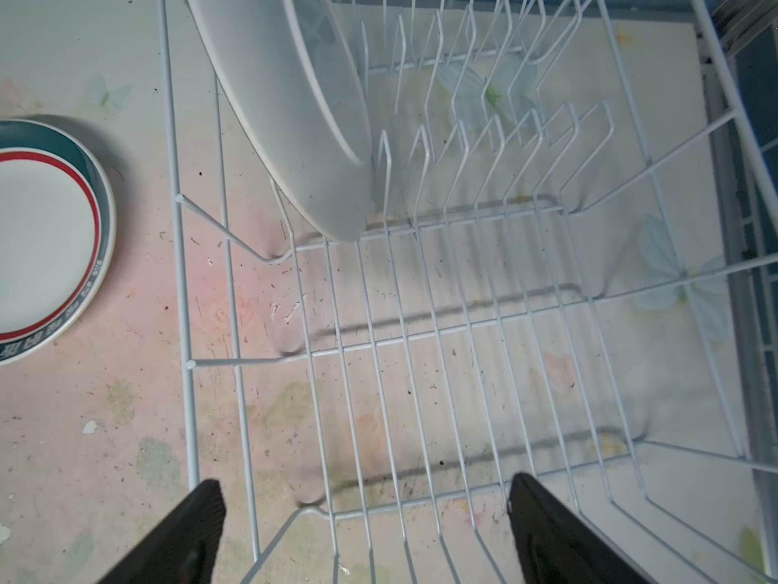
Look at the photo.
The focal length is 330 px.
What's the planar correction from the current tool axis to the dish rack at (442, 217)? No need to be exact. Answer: 8cm to the right, then 2cm up
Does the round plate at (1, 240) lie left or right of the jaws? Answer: left
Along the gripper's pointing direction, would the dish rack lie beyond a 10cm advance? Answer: yes
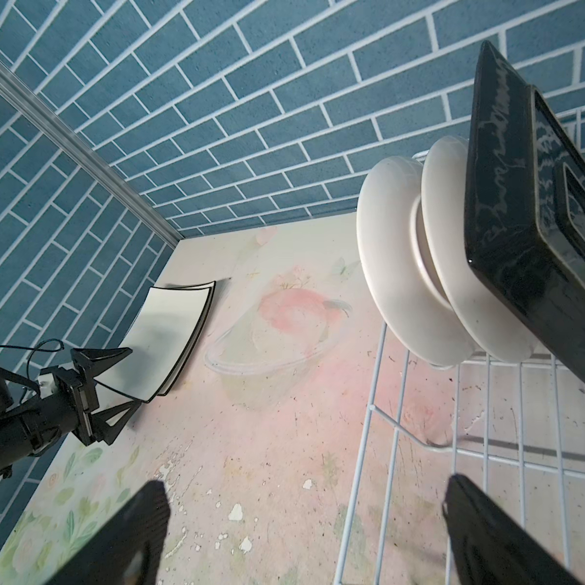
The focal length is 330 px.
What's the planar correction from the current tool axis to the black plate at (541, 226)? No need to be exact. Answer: 14cm to the right, then 4cm up
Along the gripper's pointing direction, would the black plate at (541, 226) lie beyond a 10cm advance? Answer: yes
